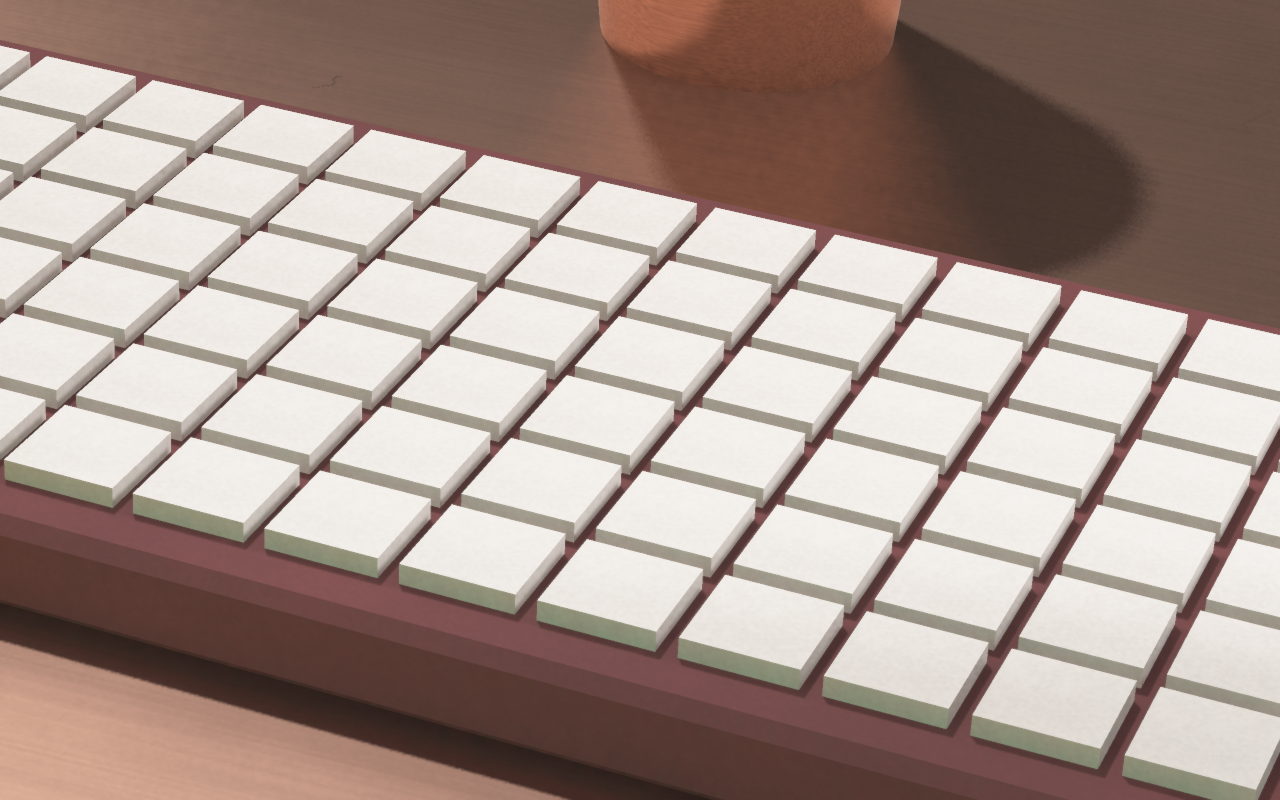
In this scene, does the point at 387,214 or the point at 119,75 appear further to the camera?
the point at 119,75

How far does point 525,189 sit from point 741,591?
11.3 centimetres

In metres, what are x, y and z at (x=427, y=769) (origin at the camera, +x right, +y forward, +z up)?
(-0.026, 0.476, -0.046)

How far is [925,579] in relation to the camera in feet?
1.60

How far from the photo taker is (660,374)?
0.53 m

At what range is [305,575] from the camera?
1.598 feet

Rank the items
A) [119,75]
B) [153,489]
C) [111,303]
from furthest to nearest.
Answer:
1. [119,75]
2. [111,303]
3. [153,489]

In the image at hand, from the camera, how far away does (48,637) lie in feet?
1.63

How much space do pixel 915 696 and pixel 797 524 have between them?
4.1 centimetres

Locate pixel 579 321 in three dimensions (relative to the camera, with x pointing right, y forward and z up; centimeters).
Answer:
(-0.9, 54.2, 1.1)

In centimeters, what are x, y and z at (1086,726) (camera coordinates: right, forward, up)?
(5.4, 46.1, -3.9)

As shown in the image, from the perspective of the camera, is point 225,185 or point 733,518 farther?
point 225,185

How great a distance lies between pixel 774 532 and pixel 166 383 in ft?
0.29

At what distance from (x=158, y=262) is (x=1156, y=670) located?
0.530ft

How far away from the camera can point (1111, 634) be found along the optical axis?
479 mm

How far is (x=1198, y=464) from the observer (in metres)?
0.52

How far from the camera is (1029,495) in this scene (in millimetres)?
507

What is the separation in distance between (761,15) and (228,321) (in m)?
0.14

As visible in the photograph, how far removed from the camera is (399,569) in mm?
485

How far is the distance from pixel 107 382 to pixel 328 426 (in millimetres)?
32

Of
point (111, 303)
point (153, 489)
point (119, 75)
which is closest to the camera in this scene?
point (153, 489)

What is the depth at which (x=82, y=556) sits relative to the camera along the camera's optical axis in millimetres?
492
